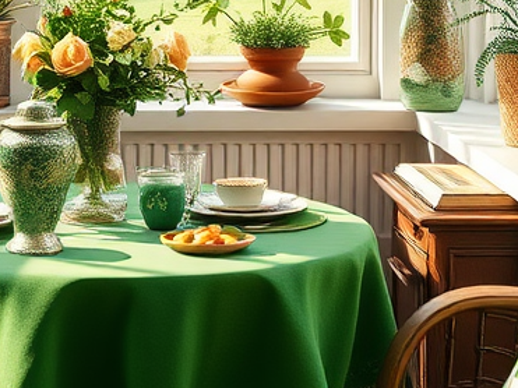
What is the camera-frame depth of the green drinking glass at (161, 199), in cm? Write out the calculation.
Opposite edges: (161, 168), (161, 231)
Actual size parallel to the image plane ≈ 11.9 cm
Apparent size = 231 - 168 = 63 px
Focal length ≈ 1790 px
Depth = focal length × actual size / apparent size = 1790 × 11.9 / 63 = 338.1 cm
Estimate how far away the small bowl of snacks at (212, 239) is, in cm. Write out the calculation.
Opposite edges: (160, 239), (253, 239)
Actual size parallel to the image plane ≈ 16.3 cm
Apparent size = 253 - 160 = 93 px
Depth = focal length × actual size / apparent size = 1790 × 16.3 / 93 = 313.7 cm
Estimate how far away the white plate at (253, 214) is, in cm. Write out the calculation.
Opposite edges: (189, 207), (306, 207)
Actual size parallel to the image plane ≈ 22.6 cm
Apparent size = 306 - 189 = 117 px
Depth = focal length × actual size / apparent size = 1790 × 22.6 / 117 = 345.8 cm
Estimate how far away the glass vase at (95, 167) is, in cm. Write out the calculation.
Opposite edges: (98, 106), (98, 226)
Actual size parallel to the image plane ≈ 23.6 cm
Apparent size = 226 - 106 = 120 px
Depth = focal length × actual size / apparent size = 1790 × 23.6 / 120 = 352.0 cm
